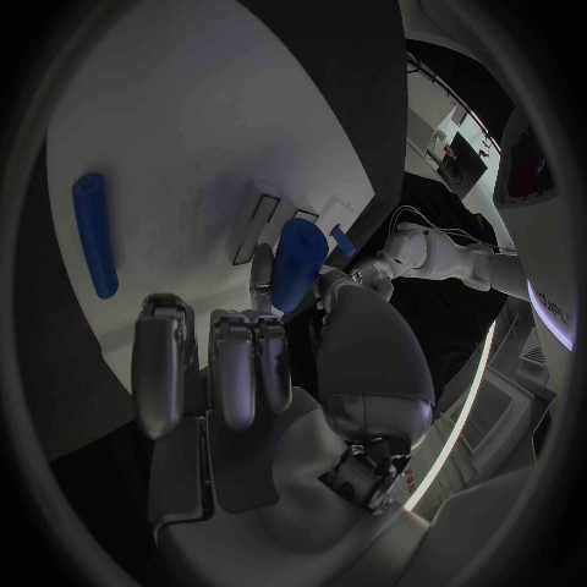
how far is it point <237, 141> to point <237, 115>
(Unit: cm) Answer: About 1.2 centimetres.
Which sits further from the lens, point <345, 196> or point <237, 115>? Answer: Point <345, 196>.
Tell me the distance between the camera and point <250, 175>. (Unit: cm) Answer: About 9.2 centimetres.
Looking from the camera, how much further away is point <352, 177> than point <314, 136>? (Unit: cm) Answer: About 8.1 centimetres.
Now determine: point <197, 239> or point <237, 141>, which is farther from the camera? Answer: Point <197, 239>.
How far off is point <250, 175> from point <314, 136>? (Unit: cm) Answer: About 5.6 centimetres.
How far are point <352, 177> and point <345, 196> from each other? (Unit: cm) Answer: About 2.4 centimetres.
